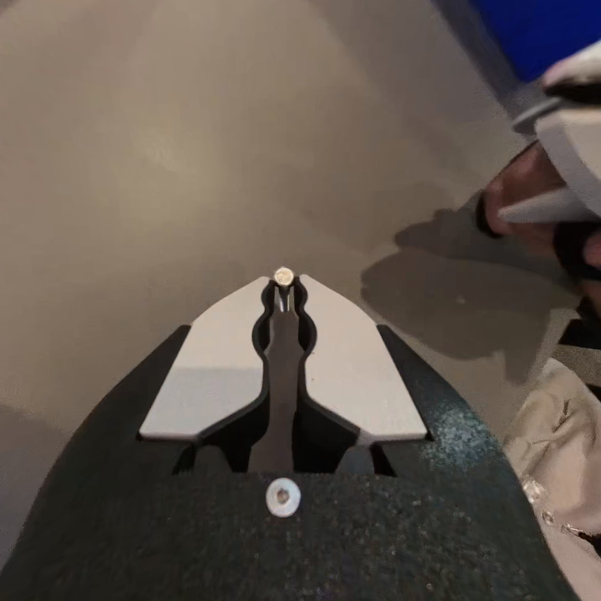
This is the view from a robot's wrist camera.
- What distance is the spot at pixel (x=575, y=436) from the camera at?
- 395 mm
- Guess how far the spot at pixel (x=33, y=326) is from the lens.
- 132 mm
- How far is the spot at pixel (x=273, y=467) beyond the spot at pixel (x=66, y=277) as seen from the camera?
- 43 mm
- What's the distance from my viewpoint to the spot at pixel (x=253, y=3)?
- 166 mm
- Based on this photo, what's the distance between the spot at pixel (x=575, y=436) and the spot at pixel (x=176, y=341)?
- 532 mm
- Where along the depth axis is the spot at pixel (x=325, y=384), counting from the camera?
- 75 mm
